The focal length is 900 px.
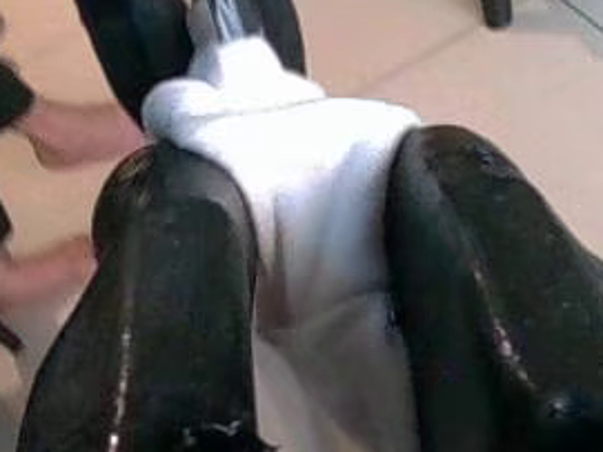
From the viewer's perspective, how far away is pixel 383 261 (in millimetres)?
90

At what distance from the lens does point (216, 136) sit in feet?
0.296

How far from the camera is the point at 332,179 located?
9.0cm

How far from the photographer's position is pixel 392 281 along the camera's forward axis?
0.089 m

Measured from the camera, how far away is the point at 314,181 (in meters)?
0.090

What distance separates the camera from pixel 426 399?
81mm

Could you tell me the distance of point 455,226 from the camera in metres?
0.077

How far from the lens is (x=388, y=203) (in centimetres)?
9.0
